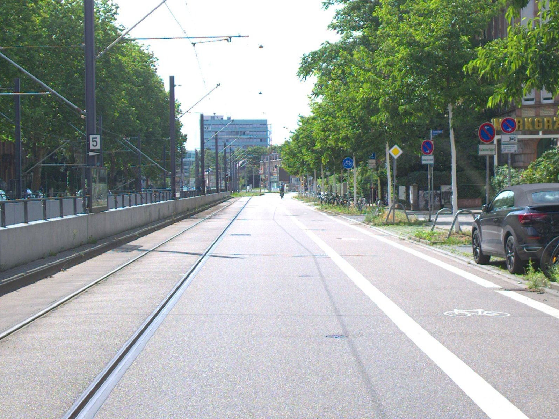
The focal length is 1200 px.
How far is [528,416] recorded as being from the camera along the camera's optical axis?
26.7ft

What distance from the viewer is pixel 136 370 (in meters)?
9.92

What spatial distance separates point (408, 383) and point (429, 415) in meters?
1.35

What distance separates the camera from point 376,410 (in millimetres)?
8312

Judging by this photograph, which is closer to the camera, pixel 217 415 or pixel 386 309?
pixel 217 415

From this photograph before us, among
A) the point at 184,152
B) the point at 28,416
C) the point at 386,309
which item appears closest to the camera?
the point at 28,416

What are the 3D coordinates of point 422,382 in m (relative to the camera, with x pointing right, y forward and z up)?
(1.12, 9.45, -1.36)

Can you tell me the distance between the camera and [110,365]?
1030cm

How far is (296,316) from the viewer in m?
14.4

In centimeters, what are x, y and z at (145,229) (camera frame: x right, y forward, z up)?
(-425, 3778, -65)

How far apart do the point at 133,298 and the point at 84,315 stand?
81.1 inches

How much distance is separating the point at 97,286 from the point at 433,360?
904 cm

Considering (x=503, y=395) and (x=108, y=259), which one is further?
(x=108, y=259)

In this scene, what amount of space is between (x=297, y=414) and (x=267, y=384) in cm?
125

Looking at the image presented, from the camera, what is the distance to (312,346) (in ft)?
37.8

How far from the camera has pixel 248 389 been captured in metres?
9.14

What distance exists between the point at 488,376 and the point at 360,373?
1.04 m

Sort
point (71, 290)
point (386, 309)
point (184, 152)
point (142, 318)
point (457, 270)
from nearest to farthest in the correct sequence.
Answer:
point (142, 318)
point (386, 309)
point (71, 290)
point (457, 270)
point (184, 152)

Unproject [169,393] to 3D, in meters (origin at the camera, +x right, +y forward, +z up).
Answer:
(-0.82, 8.94, -1.37)

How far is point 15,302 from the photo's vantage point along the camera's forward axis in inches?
632

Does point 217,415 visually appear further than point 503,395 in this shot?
No

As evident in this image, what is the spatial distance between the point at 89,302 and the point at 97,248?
1127 centimetres

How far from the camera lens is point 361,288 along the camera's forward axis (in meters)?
18.2
